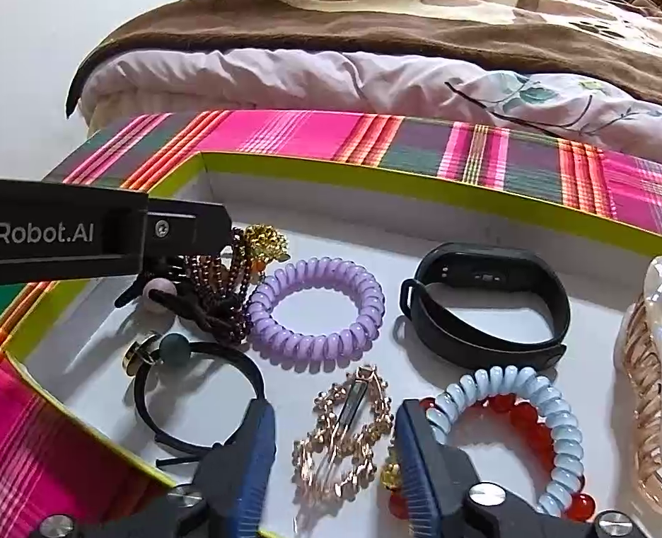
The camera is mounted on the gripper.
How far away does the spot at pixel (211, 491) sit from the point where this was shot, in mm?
79 mm

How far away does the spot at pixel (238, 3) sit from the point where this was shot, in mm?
732 mm

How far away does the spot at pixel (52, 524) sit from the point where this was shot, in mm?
61 mm

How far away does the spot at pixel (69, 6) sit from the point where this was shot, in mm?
1080 mm

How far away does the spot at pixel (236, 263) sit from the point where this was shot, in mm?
188 mm

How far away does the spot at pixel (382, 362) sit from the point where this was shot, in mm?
157 mm

